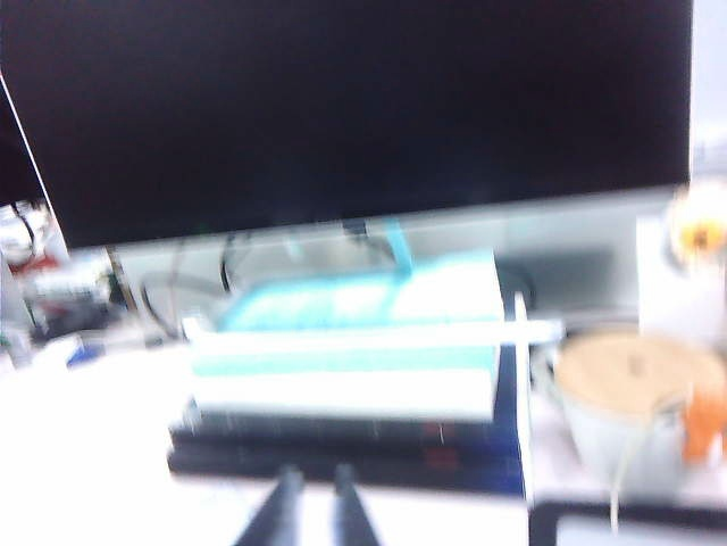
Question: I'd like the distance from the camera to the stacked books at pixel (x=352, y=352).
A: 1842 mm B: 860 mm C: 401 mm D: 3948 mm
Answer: C

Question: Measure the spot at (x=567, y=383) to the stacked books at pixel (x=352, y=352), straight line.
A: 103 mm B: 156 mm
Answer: B

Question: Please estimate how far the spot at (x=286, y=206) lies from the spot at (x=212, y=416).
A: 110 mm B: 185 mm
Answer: B

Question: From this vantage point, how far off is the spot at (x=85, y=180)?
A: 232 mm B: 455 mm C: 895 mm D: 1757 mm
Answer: B

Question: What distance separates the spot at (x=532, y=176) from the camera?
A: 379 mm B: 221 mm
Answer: A

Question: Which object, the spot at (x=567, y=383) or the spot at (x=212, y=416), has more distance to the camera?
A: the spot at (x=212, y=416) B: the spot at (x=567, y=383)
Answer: A

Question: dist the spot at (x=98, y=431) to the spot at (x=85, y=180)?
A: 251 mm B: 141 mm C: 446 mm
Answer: A

